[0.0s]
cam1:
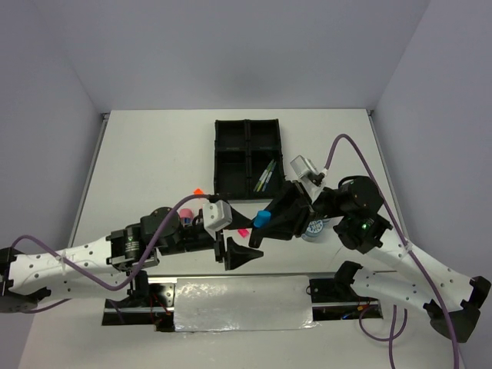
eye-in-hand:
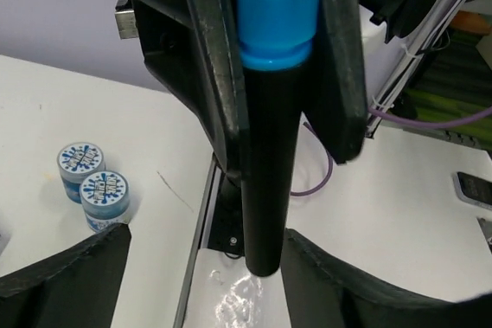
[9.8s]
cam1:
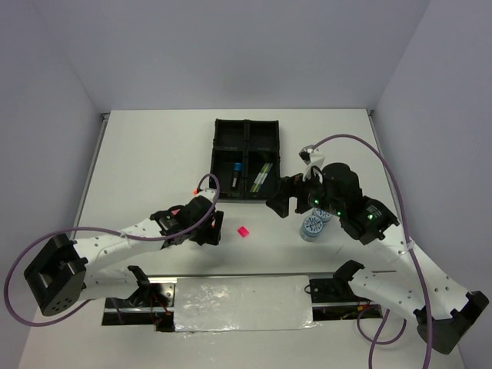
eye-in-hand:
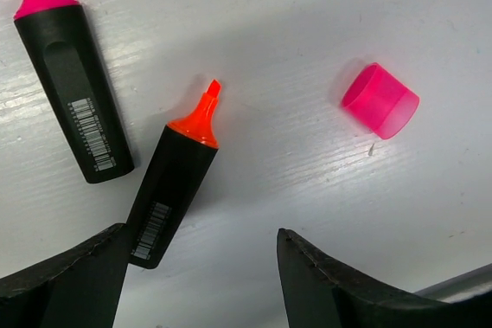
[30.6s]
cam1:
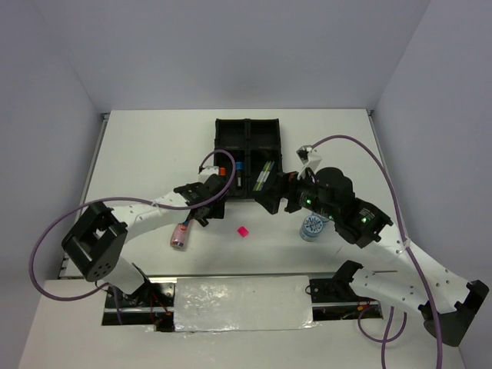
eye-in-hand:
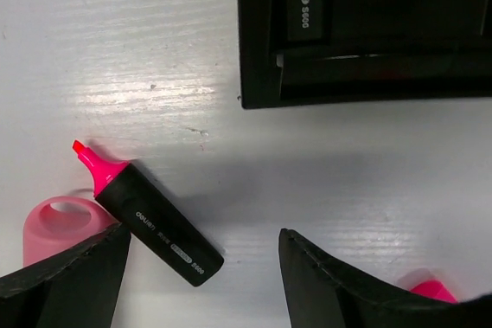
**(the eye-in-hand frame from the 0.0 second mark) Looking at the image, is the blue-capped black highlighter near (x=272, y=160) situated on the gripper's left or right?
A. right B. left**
A

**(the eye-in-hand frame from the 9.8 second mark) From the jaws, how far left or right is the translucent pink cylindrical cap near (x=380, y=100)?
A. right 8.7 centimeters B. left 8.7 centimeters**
A

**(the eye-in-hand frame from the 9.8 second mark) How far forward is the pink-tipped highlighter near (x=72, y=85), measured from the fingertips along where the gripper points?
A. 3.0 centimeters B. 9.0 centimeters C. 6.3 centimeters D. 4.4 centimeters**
D

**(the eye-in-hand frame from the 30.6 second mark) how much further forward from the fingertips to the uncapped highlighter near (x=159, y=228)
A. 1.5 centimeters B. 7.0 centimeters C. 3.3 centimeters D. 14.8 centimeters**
A

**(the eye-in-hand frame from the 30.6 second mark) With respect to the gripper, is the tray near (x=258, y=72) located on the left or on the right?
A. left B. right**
B

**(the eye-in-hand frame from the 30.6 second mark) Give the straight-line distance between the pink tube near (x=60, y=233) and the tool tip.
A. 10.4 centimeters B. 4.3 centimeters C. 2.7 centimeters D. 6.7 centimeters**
D

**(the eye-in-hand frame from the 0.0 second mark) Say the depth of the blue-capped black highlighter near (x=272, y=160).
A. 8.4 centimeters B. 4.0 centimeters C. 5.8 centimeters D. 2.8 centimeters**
A

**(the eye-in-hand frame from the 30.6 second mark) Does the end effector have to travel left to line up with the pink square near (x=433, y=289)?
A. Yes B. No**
B

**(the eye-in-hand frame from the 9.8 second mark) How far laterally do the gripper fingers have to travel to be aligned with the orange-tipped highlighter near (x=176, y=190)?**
left 1.3 centimeters

